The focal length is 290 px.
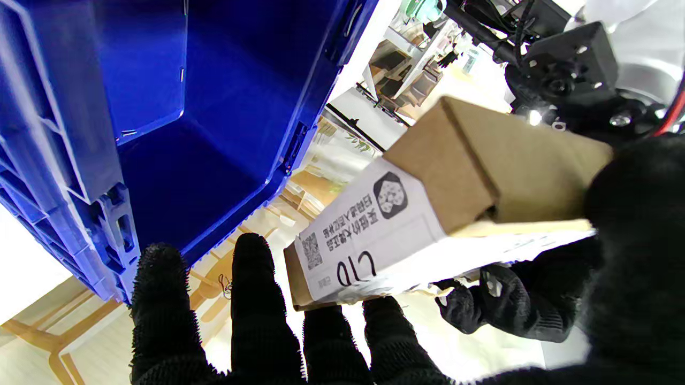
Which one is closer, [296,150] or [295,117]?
[295,117]

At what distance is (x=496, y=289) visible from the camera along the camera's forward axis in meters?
0.147

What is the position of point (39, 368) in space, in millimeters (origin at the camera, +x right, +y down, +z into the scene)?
(-461, 269, 442)

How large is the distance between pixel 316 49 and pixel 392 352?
0.216 metres

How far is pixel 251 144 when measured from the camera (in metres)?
0.321

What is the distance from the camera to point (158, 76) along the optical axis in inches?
11.09

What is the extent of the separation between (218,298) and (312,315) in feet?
1.867

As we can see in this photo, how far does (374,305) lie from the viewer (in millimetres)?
119

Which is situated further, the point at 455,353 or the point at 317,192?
the point at 317,192

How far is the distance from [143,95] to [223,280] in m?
0.461

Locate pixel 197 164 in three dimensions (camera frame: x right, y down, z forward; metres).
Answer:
(-0.153, -0.035, 0.325)

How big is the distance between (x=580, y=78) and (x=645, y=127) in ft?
0.173

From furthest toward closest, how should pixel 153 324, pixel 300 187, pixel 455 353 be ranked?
pixel 300 187 → pixel 455 353 → pixel 153 324

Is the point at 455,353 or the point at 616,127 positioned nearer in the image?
the point at 616,127

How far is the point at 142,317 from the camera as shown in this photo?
87 millimetres

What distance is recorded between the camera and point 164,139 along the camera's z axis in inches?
12.72

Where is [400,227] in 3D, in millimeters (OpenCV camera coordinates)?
(15, 7, 67)

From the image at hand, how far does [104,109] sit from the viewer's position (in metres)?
0.086

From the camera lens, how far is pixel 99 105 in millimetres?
84

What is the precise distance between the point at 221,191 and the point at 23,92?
25.1cm

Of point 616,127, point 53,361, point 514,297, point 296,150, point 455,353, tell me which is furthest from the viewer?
point 455,353

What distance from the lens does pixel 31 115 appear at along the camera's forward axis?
7.9 cm

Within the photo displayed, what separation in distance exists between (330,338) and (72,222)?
12.4 centimetres
